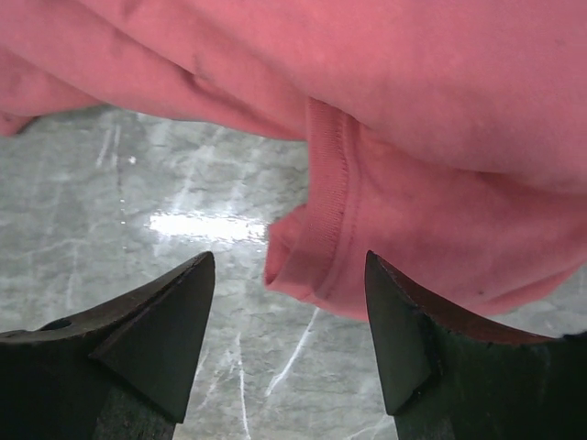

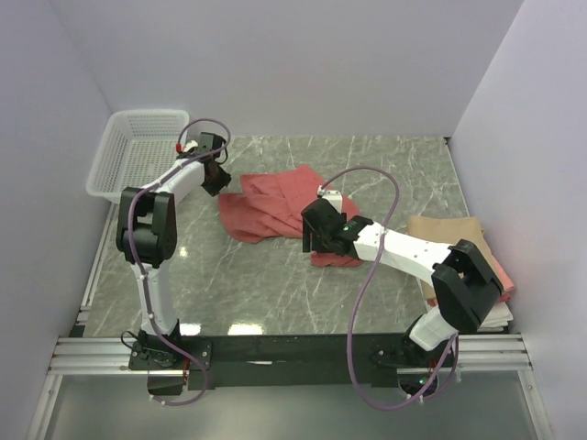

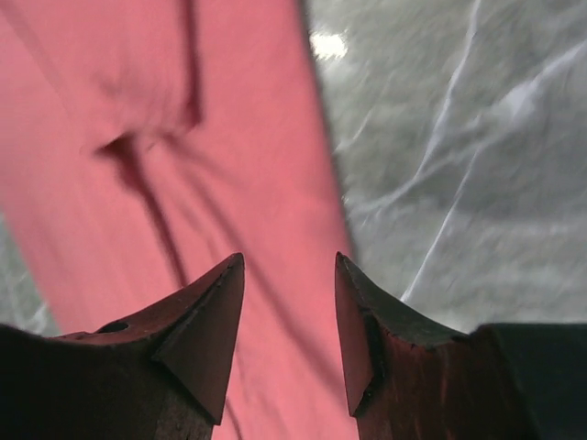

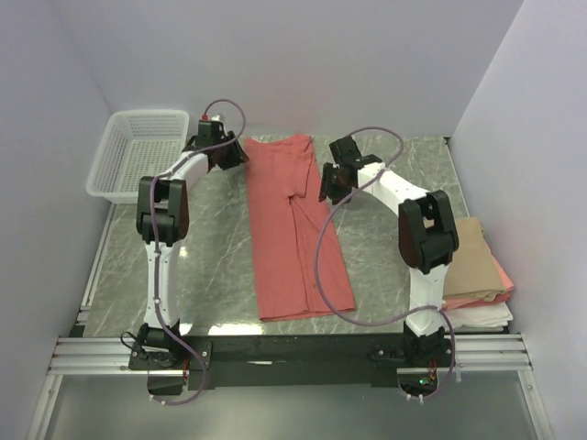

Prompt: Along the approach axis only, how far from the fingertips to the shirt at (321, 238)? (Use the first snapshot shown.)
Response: approximately 16 millimeters

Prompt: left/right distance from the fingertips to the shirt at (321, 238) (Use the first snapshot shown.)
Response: right 14 millimeters

